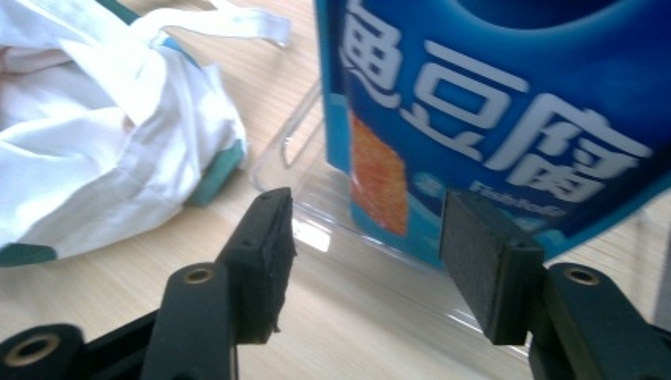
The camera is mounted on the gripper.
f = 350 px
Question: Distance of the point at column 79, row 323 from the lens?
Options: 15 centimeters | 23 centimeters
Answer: 23 centimeters

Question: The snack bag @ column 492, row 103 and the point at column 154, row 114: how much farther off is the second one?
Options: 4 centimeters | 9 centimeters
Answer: 9 centimeters

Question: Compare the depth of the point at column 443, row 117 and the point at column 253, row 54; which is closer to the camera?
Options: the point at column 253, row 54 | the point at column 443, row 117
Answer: the point at column 443, row 117

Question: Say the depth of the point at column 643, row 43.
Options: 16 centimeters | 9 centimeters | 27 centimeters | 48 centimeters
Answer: 9 centimeters

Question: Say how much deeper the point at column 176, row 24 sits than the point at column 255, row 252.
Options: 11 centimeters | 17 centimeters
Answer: 17 centimeters

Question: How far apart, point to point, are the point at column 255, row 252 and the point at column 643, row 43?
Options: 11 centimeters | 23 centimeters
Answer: 11 centimeters

